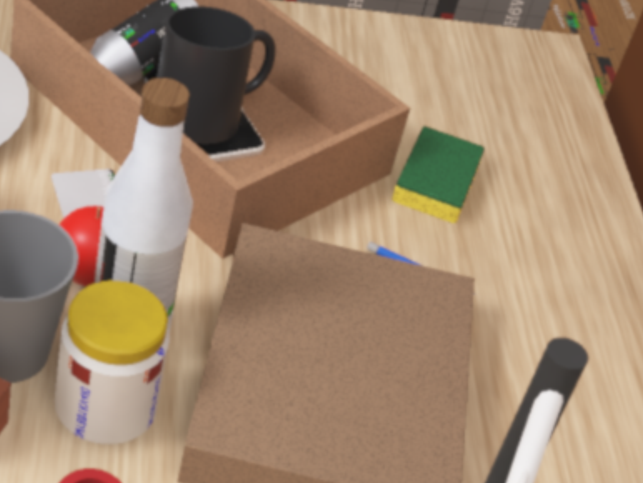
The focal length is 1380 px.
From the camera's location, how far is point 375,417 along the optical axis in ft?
3.176

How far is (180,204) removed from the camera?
92.5 centimetres

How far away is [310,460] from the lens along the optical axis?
929 mm

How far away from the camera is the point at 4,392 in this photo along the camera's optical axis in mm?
916

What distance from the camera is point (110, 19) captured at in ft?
4.242

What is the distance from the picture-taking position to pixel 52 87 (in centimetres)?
120.3

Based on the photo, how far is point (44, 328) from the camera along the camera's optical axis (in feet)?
3.093

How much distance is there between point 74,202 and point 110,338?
257 mm

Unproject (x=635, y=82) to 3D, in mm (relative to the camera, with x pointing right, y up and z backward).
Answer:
(324, 165, -1461)

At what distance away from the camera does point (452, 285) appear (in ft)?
3.547

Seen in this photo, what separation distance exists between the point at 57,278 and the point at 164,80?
0.180 m

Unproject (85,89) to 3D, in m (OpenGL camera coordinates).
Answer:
(-0.201, 0.130, -1.164)
